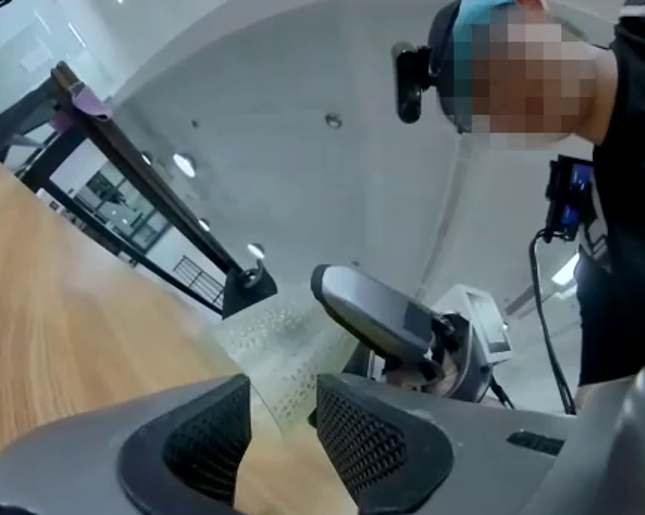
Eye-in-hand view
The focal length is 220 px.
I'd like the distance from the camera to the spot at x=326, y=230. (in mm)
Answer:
4980 mm
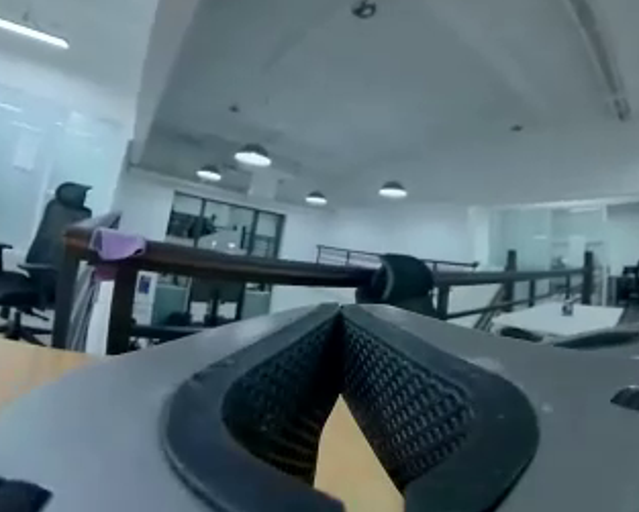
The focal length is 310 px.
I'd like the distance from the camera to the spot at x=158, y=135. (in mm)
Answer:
5412 mm
